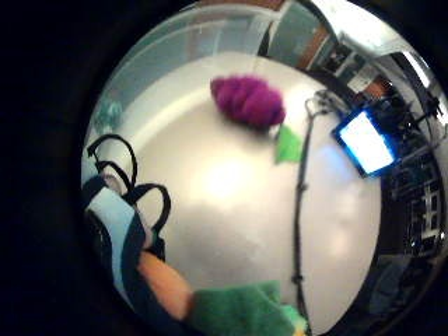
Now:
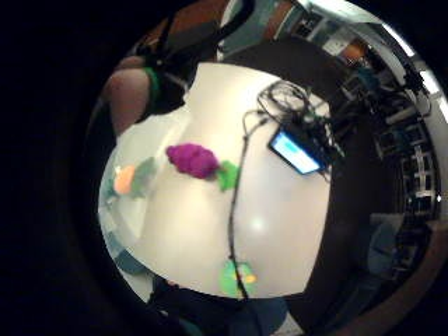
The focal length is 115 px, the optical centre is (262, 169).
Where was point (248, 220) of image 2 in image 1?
[311, 222]
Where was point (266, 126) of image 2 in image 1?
[328, 117]
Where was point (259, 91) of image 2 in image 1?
[315, 91]
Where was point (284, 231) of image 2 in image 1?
[346, 245]
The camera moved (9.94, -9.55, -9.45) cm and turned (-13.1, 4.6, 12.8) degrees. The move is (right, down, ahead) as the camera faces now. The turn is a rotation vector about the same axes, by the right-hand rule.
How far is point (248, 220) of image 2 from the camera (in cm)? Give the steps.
Match in image 1: (311, 222)
Lens distortion: too large to triangulate
Estimated depth: about 25.0 cm
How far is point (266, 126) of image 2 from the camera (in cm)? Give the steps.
Match in image 1: (328, 117)
Lens distortion: too large to triangulate
Estimated depth: about 31.3 cm
